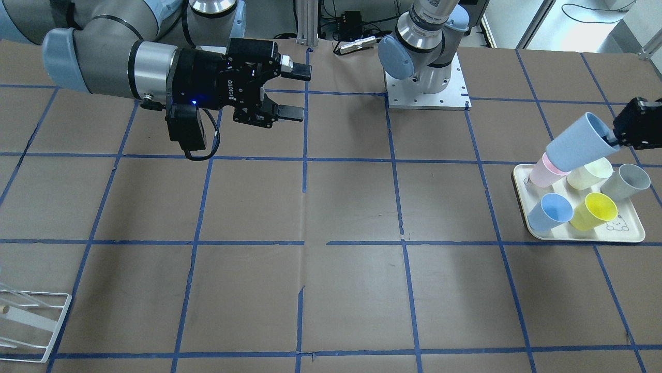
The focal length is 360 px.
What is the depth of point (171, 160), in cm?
94.6
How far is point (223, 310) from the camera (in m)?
0.769
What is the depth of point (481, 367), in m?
0.738
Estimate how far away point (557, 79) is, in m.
1.165
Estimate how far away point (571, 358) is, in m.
0.751
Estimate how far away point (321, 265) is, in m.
0.829
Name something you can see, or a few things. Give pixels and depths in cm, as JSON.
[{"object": "white dish rack", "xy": [12, 313], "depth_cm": 61.9}, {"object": "yellow plastic cup", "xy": [596, 209], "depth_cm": 88.3}, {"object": "grey plastic cup", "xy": [622, 183], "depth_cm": 89.6}]
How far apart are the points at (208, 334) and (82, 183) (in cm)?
51.3
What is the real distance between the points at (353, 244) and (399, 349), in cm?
24.7
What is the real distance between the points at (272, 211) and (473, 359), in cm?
55.0
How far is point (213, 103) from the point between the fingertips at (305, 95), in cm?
12.6
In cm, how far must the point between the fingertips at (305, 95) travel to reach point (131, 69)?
22.0
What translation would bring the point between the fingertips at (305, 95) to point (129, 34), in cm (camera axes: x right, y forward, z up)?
-23.1, -3.2, 7.2
